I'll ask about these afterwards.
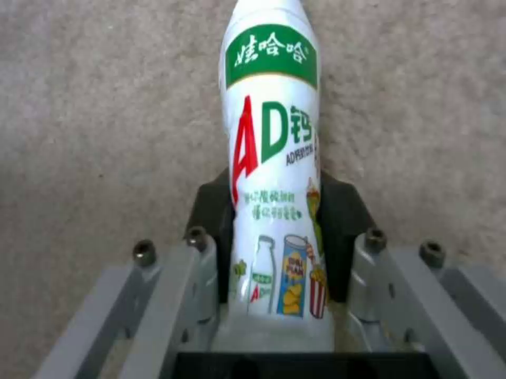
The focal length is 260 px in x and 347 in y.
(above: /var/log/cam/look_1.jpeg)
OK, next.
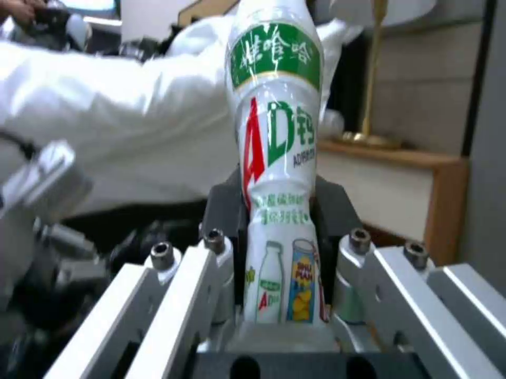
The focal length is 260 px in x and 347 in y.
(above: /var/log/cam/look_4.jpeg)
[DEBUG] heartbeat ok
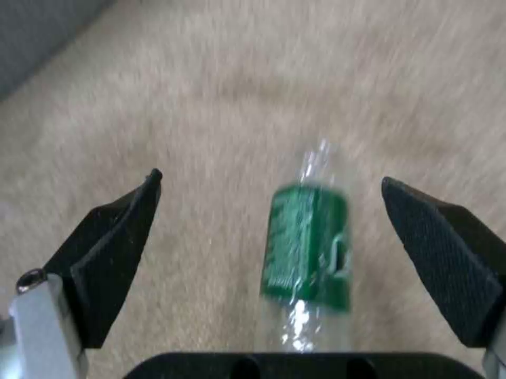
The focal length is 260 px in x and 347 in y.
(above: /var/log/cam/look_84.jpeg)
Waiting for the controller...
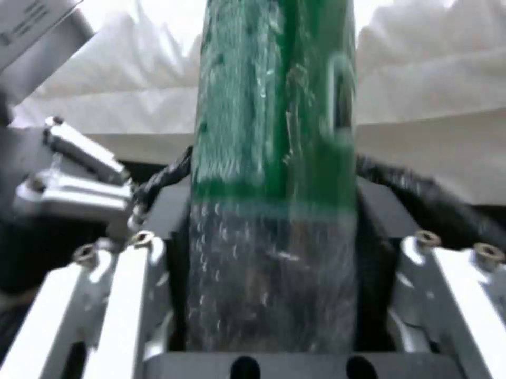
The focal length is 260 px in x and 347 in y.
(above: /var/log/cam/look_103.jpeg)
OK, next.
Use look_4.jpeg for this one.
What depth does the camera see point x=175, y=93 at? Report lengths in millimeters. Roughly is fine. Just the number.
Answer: 552
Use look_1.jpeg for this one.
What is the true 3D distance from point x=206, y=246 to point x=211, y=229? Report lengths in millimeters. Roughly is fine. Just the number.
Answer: 9
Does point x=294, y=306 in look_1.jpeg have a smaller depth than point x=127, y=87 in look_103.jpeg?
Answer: Yes
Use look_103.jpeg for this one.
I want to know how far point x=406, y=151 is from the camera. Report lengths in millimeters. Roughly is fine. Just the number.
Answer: 238
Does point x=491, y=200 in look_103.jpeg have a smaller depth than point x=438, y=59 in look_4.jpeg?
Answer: Yes
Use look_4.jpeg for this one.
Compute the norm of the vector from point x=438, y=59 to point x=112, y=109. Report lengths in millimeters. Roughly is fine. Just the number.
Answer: 949
